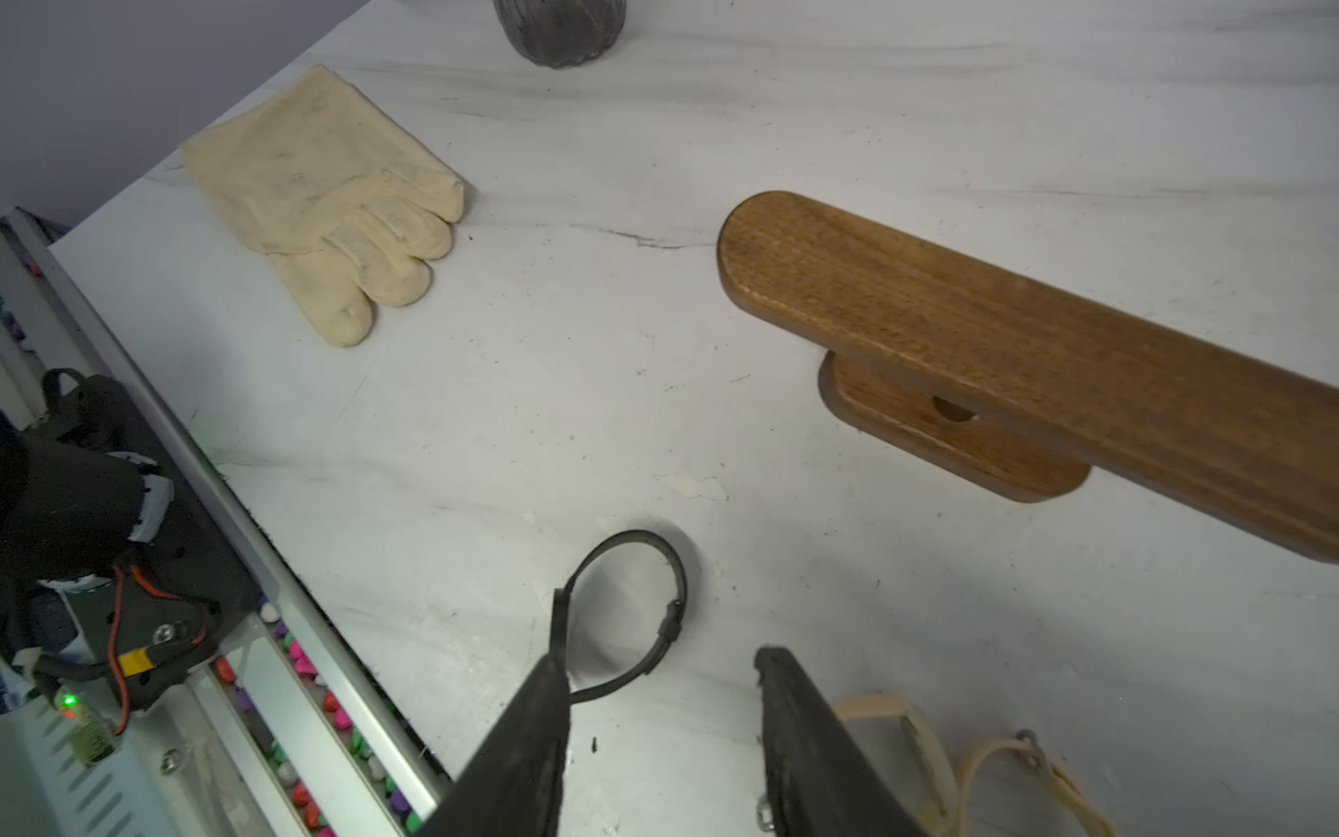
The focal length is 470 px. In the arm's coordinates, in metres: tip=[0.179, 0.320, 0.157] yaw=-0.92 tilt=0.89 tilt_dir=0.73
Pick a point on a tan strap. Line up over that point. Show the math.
Tan strap: pixel (873, 702)
Spot straight below the gripper: (691, 653)
Offset right in the picture ≈ 0.075 m
Offset up in the picture ≈ -0.016 m
Picture right, in the arm's axes = (cos(yaw), sin(yaw)) = (cos(-0.92), sin(-0.92)) = (0.606, -0.796)
Picture up, in the arm's axes = (-sin(yaw), cos(yaw)) = (0.796, 0.606)
Move = offset right × picture right + offset up × picture up = 0.075 × (0.606, -0.796) + (-0.016) × (0.796, 0.606) = (0.033, -0.069) m
Goal = tip + move = (0.179, 0.320) + (0.033, -0.069) = (0.212, 0.251) m
Length of the move = √(0.033² + (-0.069)²) = 0.076 m
Lined up before the move (within 0.02 m)? 0.076 ≥ 0.02, so no
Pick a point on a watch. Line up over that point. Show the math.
Watch: pixel (670, 623)
Spot straight below the gripper: (691, 653)
Offset right in the picture ≈ -0.009 m
Offset up in the picture ≈ 0.011 m
Picture right, in the arm's axes = (cos(yaw), sin(yaw)) = (cos(-0.92), sin(-0.92)) = (0.606, -0.796)
Picture up, in the arm's axes = (-sin(yaw), cos(yaw)) = (0.796, 0.606)
Move = offset right × picture right + offset up × picture up = -0.009 × (0.606, -0.796) + 0.011 × (0.796, 0.606) = (0.003, 0.014) m
Goal = tip + move = (0.179, 0.320) + (0.003, 0.014) = (0.182, 0.334) m
Length of the move = √(0.003² + 0.014²) = 0.014 m
Lined up before the move (within 0.02 m)? 0.014 < 0.02, so yes
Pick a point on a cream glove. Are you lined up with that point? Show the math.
Cream glove: pixel (326, 204)
Spot straight below the gripper: (691, 653)
Offset right in the picture ≈ -0.253 m
Offset up in the picture ≈ 0.262 m
Picture right, in the arm's axes = (cos(yaw), sin(yaw)) = (cos(-0.92), sin(-0.92)) = (0.606, -0.796)
Picture up, in the arm's axes = (-sin(yaw), cos(yaw)) = (0.796, 0.606)
Move = offset right × picture right + offset up × picture up = -0.253 × (0.606, -0.796) + 0.262 × (0.796, 0.606) = (0.055, 0.360) m
Goal = tip + move = (0.179, 0.320) + (0.055, 0.360) = (0.234, 0.680) m
Length of the move = √(0.055² + 0.360²) = 0.364 m
Lined up (within 0.02 m)? 0.364 ≥ 0.02, so no
